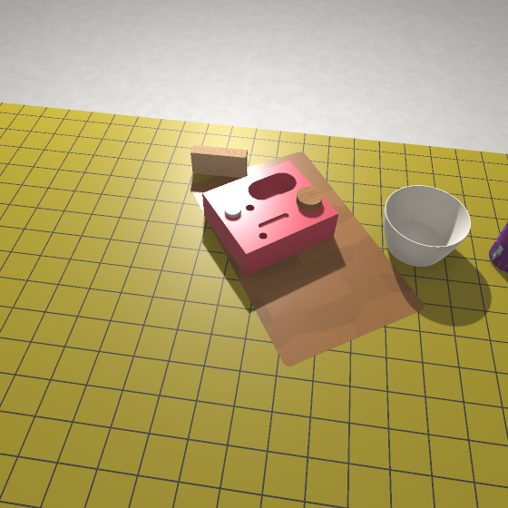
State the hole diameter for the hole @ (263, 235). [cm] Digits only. 1.4
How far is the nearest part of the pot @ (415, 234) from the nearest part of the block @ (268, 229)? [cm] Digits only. 7.5
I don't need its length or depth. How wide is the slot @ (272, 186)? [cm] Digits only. 5.0
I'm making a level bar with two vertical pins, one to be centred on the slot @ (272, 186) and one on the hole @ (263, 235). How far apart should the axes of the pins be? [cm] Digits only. 11.8
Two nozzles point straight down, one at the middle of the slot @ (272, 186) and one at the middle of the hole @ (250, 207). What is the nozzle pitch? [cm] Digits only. 6.7
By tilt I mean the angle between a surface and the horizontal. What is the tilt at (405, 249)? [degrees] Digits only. 77
